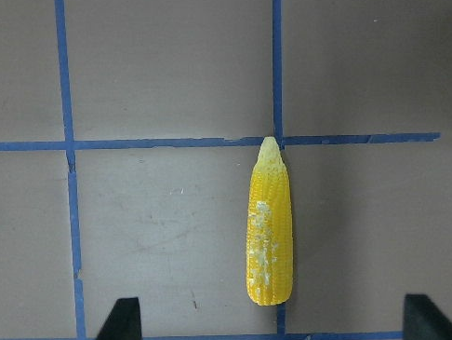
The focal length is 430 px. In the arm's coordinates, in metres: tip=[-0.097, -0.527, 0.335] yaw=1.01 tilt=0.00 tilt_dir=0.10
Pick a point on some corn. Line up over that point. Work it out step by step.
Corn: at (271, 217)
Going straight down, the gripper lands at: (245, 169)
Offset right in the image ≈ 0.027 m
Offset up in the image ≈ -0.049 m
Image right, in the arm's axes = (cos(yaw), sin(yaw)) = (cos(1.01), sin(1.01)) = (0.532, 0.847)
Image up, in the arm's axes = (-sin(yaw), cos(yaw)) = (-0.847, 0.532)
Move = offset right × image right + offset up × image up = 0.027 × (0.532, 0.847) + (-0.049) × (-0.847, 0.532) = (0.056, -0.003) m
New position = tip + move = (-0.097, -0.527) + (0.056, -0.003) = (-0.041, -0.530) m
Distance to move = √(0.056² + (-0.003)²) = 0.056 m
Already lined up (within 0.02 m)? 0.056 ≥ 0.02, so no
